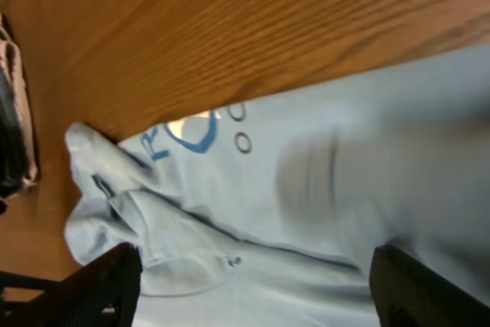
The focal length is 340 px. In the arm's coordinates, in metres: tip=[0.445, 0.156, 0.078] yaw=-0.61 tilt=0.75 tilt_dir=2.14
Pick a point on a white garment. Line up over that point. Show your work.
White garment: pixel (400, 155)
Where the gripper would land: (373, 191)
Offset right in the image ≈ 0.011 m
Offset up in the image ≈ 0.019 m
Image right, in the arm's axes = (cos(yaw), sin(yaw)) = (cos(-0.61), sin(-0.61)) = (0.820, -0.573)
Image up, in the arm's axes = (-sin(yaw), cos(yaw)) = (0.573, 0.820)
Move = offset right × image right + offset up × image up = 0.011 × (0.820, -0.573) + 0.019 × (0.573, 0.820) = (0.020, 0.009) m
New position = tip + move = (0.445, 0.156) + (0.020, 0.009) = (0.465, 0.165) m
Length of the move = √(0.020² + 0.009²) = 0.022 m
Lined up before moving (within 0.02 m)? 0.022 ≥ 0.02, so no
